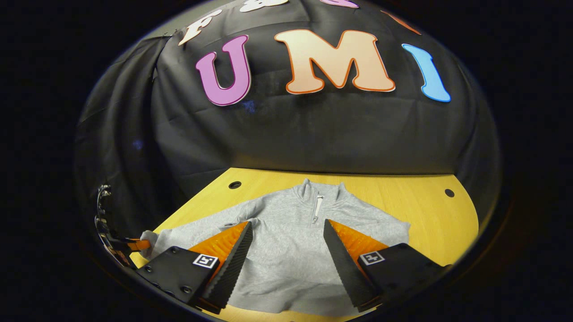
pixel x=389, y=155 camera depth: 41.6 centimeters
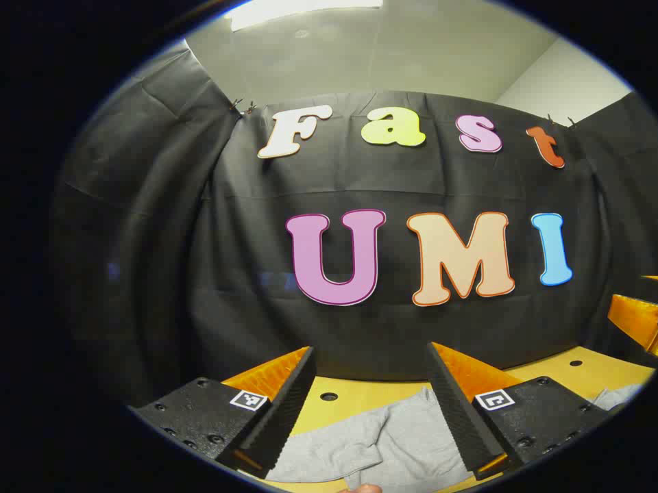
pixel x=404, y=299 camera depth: 57.6 centimeters
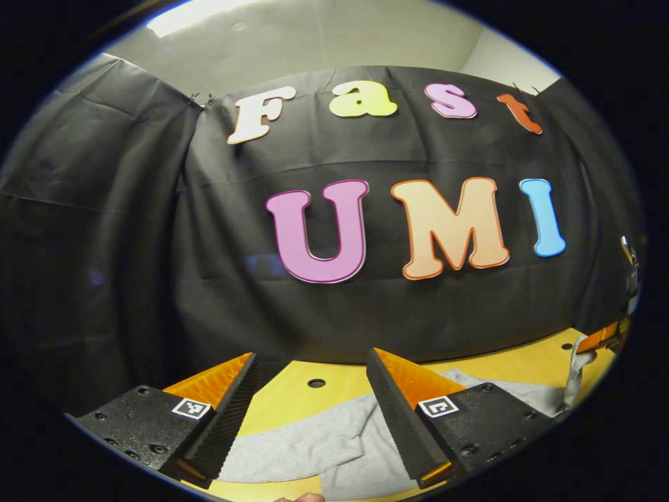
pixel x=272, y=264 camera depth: 66.1 centimeters
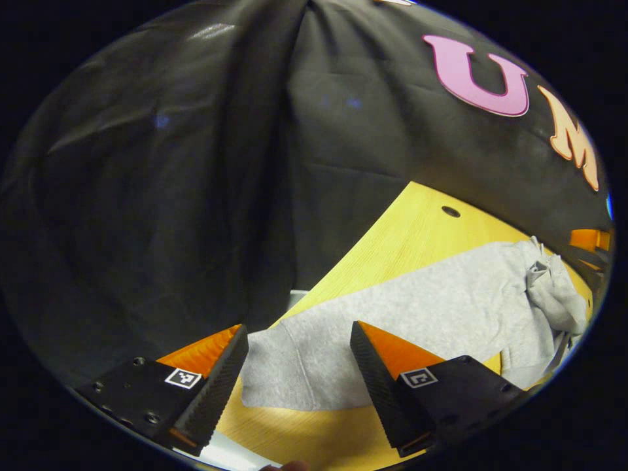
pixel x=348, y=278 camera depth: 25.7 centimeters
